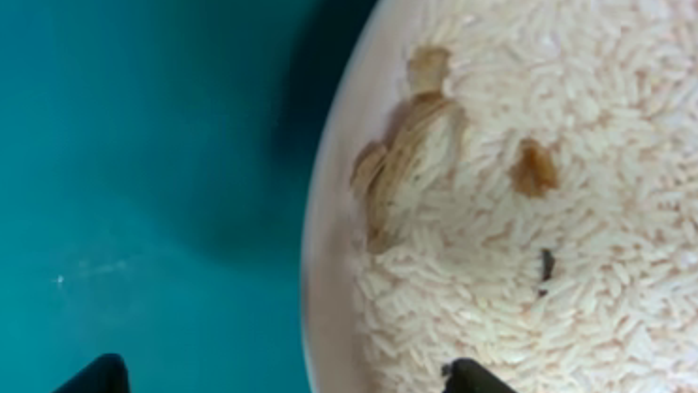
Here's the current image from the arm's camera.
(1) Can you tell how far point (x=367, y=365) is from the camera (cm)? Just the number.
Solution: 11.4
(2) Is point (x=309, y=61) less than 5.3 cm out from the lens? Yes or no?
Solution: no
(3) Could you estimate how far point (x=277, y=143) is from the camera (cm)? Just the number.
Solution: 11.6
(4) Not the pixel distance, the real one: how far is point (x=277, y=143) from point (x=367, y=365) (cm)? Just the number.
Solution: 4.5
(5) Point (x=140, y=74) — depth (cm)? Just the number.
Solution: 10.8
